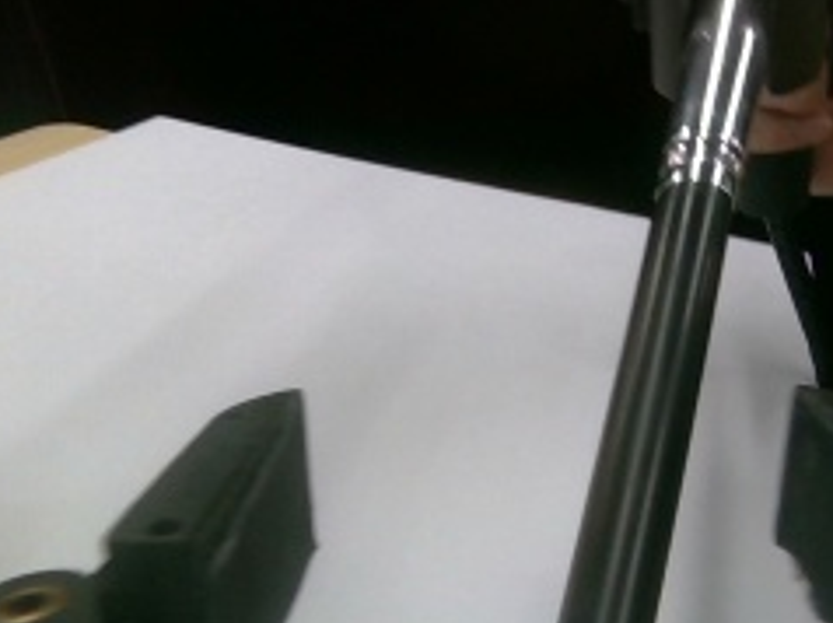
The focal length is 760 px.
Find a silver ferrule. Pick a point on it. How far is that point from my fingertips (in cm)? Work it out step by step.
Where the fingertips would meet: pixel (539, 442), depth ≈ 11.4 cm
Silver ferrule: pixel (726, 40), depth ≈ 11.9 cm
Forward = object depth − fingertip depth = 11.9 − 11.4 = 0.5 cm
Right of the fingertips ≈ 3.0 cm
Down from the fingertips ≈ -6.3 cm
Distance = √(forward² + right² + down²) = √(0.5² + 3.0² + (-6.3)²) = 7.0 cm
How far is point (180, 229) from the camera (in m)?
0.435
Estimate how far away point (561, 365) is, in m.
0.359
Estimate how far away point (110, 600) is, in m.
0.067
